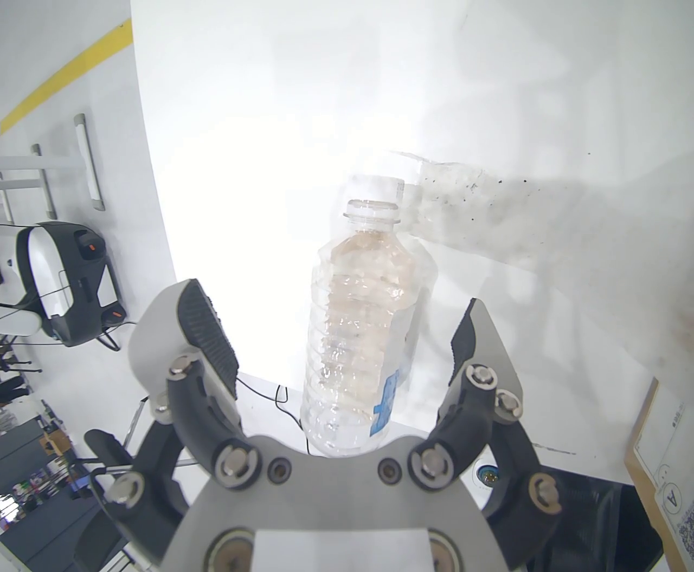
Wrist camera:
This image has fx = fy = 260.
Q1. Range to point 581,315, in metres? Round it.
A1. 0.14

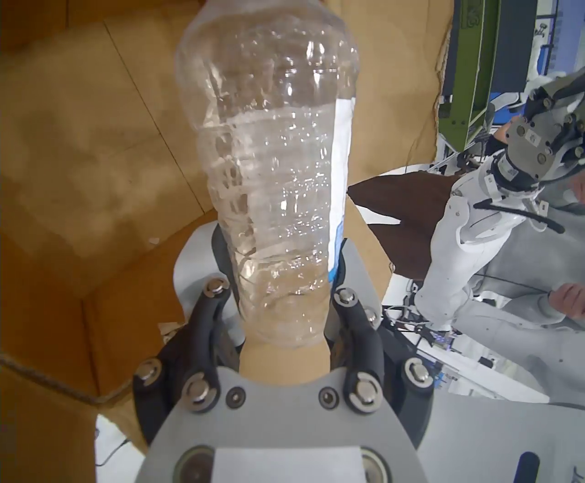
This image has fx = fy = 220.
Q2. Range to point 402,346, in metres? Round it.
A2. 0.08

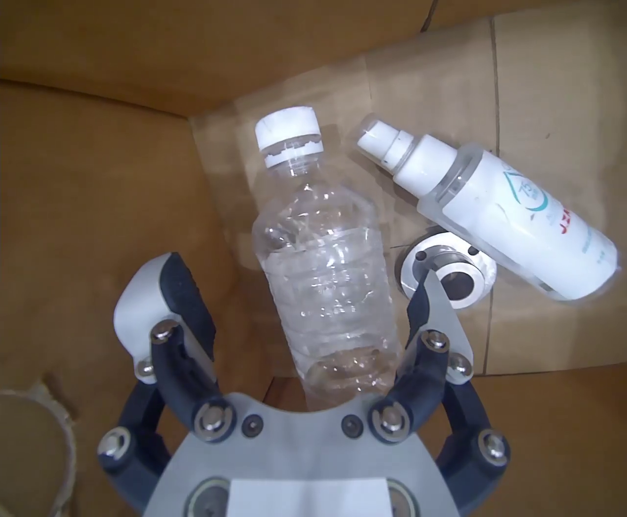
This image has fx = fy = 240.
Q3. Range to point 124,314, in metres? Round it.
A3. 0.08

